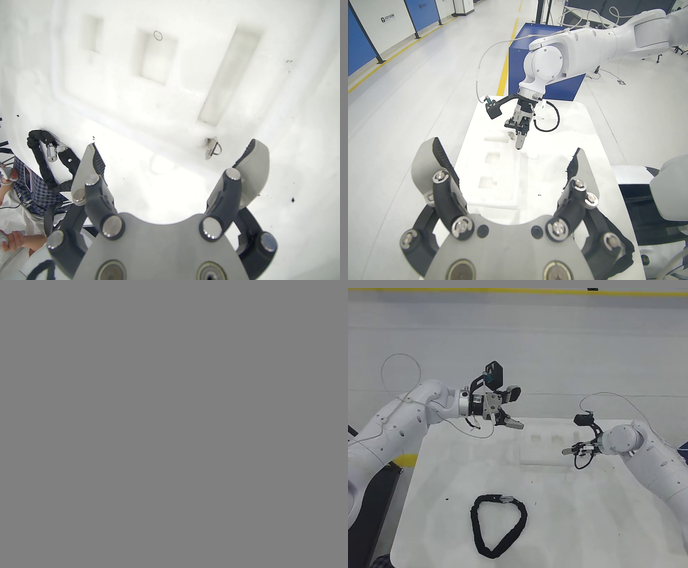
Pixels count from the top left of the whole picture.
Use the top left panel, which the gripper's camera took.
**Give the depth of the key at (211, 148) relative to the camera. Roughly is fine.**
15 cm.

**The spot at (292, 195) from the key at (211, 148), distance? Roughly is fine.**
14 cm.

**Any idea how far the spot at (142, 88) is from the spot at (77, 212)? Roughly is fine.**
14 cm.

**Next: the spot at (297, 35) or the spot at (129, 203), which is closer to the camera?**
The spot at (297, 35).

